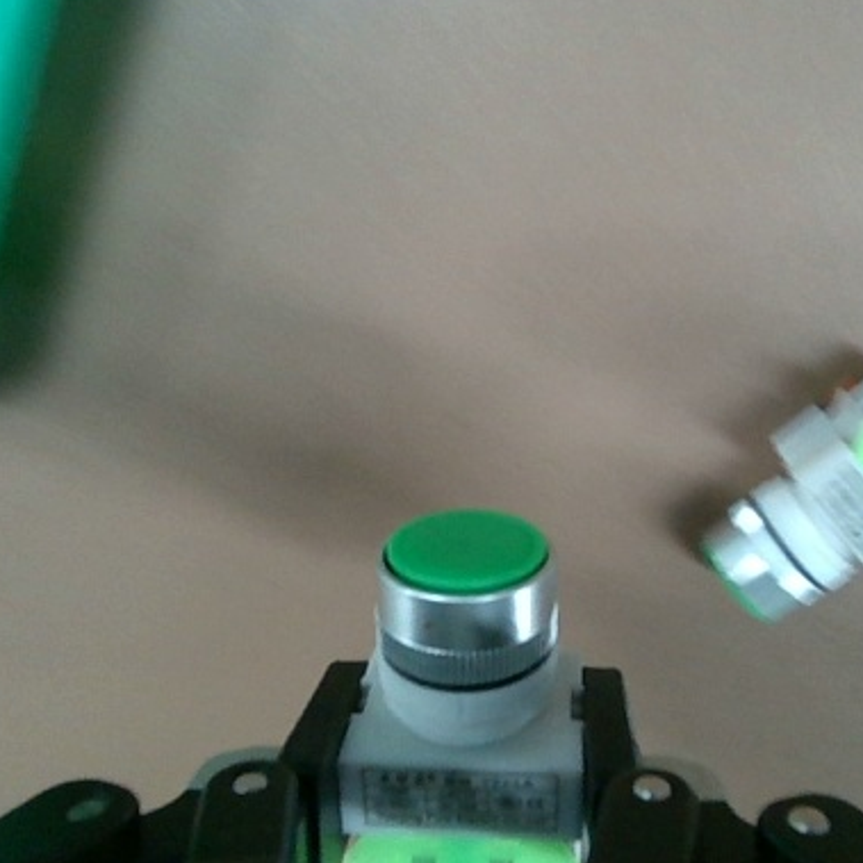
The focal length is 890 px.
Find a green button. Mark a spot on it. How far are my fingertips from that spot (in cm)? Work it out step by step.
Where the fingertips would meet: pixel (473, 751), depth ≈ 16.4 cm
Green button: pixel (463, 554), depth ≈ 13.5 cm
Forward = object depth − fingertip depth = 13.5 − 16.4 = -2.9 cm
Right of the fingertips ≈ 0.0 cm
Down from the fingertips ≈ -4.1 cm
Distance = √(forward² + right² + down²) = √((-2.9)² + 0.0² + (-4.1)²) = 5.0 cm
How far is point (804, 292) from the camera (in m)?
0.21
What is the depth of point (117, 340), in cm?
22.9
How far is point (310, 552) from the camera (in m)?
0.24
